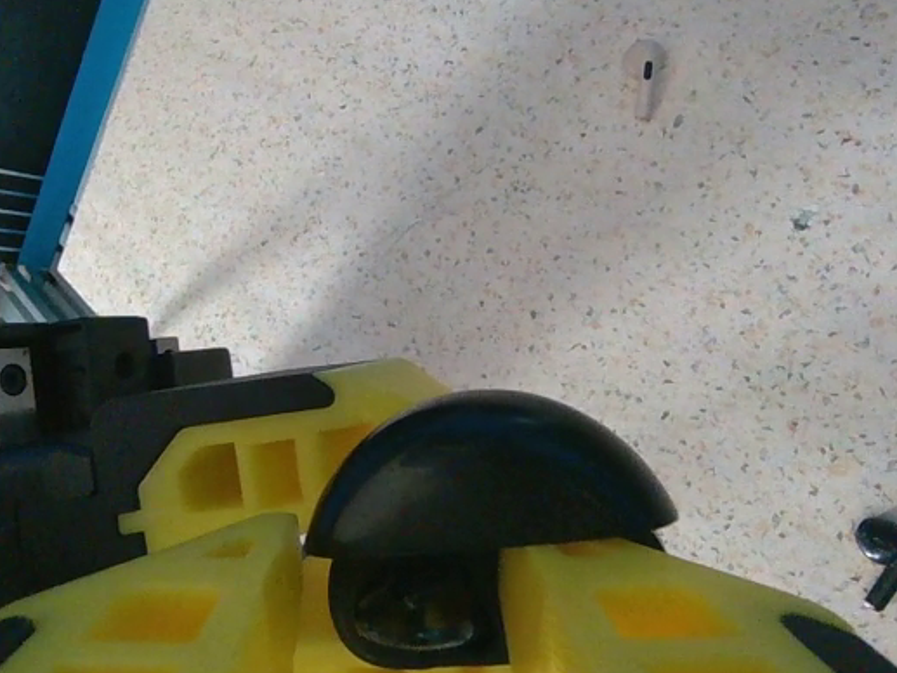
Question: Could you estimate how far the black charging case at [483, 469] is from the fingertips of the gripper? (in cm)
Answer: around 2.2 centimetres

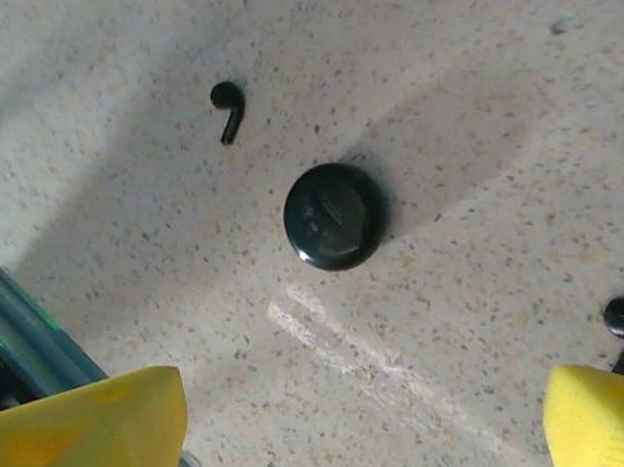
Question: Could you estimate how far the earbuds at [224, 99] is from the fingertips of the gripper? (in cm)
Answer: around 21.1 centimetres

